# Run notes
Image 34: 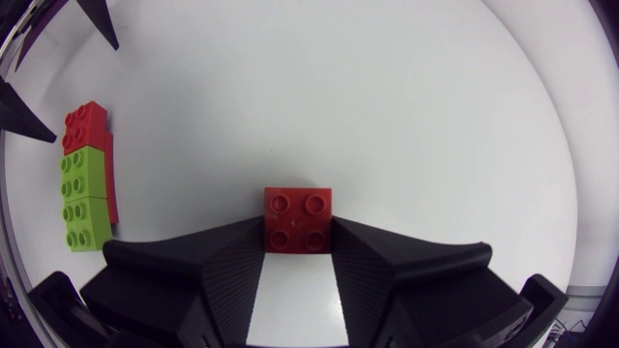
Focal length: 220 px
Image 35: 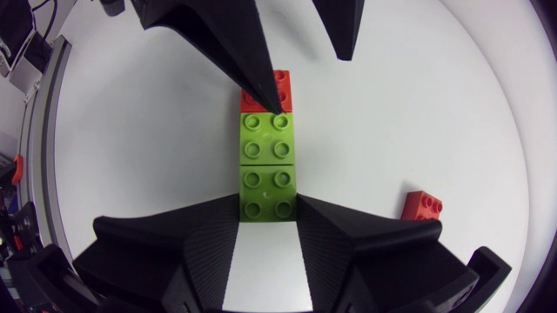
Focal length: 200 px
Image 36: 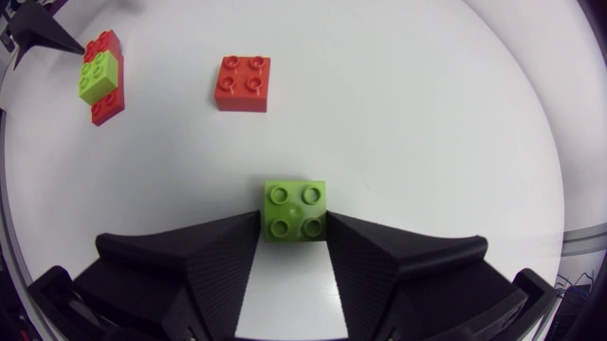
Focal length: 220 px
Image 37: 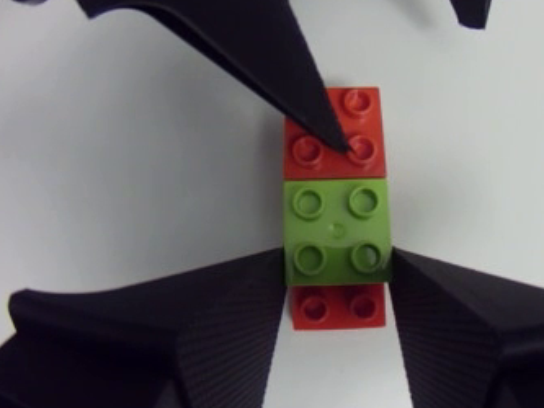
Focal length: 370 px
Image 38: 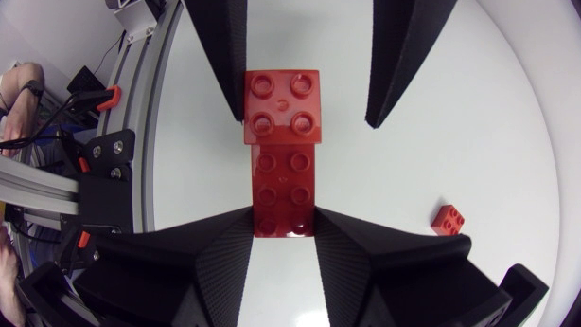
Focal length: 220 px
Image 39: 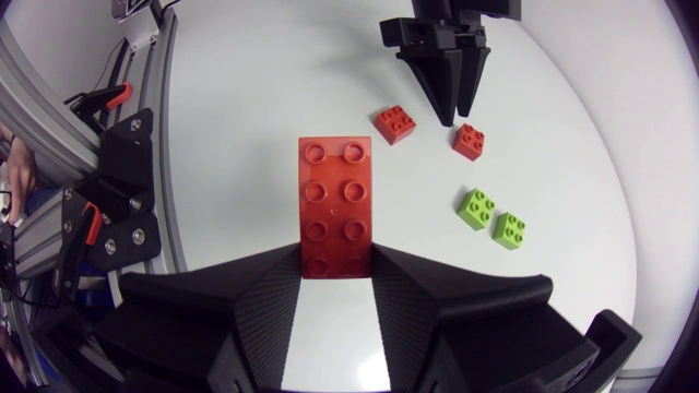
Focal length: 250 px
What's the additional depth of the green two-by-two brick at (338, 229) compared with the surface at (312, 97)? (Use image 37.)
2.1 cm
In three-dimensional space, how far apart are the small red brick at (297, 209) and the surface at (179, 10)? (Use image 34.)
19.8 cm
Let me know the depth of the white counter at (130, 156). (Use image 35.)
13.2 cm
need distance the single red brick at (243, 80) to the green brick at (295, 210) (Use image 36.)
7.8 cm
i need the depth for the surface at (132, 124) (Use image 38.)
18.6 cm
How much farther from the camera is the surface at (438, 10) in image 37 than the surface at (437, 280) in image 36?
11.6 cm
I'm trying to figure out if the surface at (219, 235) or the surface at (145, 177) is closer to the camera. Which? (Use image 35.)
the surface at (219, 235)
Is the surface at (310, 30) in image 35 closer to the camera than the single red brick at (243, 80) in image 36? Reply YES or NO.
NO
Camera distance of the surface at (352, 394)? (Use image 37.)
12.1 cm
